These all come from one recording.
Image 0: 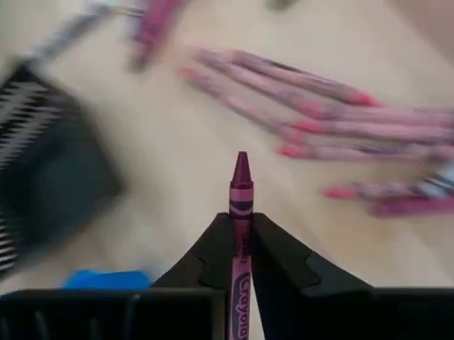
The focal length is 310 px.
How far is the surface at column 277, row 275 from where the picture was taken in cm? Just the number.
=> 7.6
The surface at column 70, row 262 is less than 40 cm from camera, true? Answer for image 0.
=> Yes.
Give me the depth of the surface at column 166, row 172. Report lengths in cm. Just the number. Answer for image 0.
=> 21.4
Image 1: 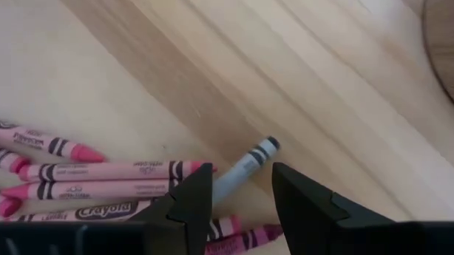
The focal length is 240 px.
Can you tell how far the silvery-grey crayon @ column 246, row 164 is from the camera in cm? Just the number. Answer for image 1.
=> 12.0
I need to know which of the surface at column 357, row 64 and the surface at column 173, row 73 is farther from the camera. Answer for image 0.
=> surface at column 173, row 73
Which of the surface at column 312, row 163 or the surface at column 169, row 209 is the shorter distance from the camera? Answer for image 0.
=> surface at column 312, row 163
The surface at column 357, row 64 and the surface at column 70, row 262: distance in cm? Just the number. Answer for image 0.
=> 24.8
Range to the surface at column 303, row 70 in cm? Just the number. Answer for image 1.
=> 13.3
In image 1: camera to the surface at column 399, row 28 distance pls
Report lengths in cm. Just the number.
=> 14.0
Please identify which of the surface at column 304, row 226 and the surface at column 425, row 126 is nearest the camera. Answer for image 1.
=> surface at column 304, row 226
